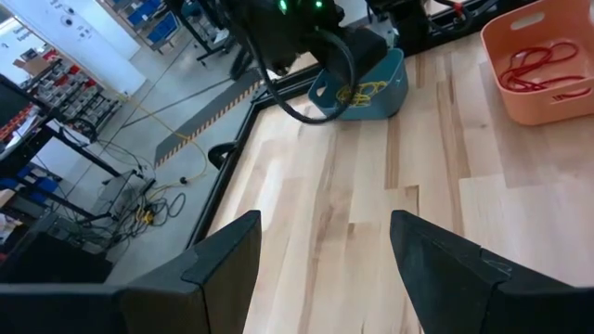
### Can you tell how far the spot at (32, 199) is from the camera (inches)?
Around 99.4 inches

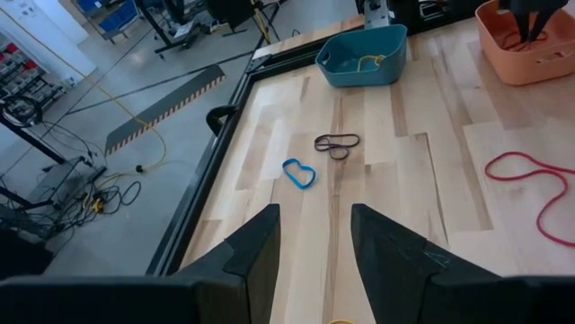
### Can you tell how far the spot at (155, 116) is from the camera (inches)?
Around 118.8 inches

